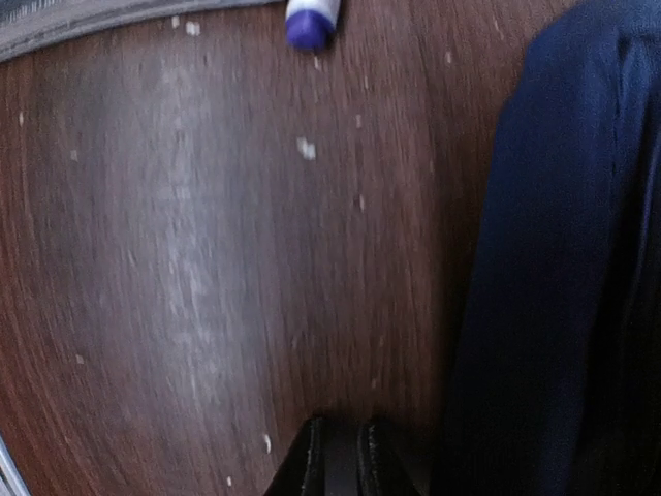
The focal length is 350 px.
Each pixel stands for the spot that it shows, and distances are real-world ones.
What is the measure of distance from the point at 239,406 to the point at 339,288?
1.82 inches

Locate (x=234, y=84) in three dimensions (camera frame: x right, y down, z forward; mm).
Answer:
(-27, -43, 84)

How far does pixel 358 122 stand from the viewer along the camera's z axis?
86 millimetres

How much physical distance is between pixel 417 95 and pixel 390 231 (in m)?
0.037

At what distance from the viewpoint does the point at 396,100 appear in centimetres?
8.6

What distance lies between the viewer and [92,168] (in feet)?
0.277

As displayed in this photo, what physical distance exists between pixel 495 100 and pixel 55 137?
0.134m

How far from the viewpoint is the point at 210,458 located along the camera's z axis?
0.094 m

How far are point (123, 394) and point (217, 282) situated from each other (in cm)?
5.3

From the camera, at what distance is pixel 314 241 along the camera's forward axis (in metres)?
0.089

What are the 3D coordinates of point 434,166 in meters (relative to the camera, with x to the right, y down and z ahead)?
(0.026, -0.021, 0.088)

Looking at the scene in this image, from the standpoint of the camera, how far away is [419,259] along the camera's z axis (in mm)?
90

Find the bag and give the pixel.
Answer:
[562, 268]

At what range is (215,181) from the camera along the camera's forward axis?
0.086m

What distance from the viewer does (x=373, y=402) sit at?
93 mm
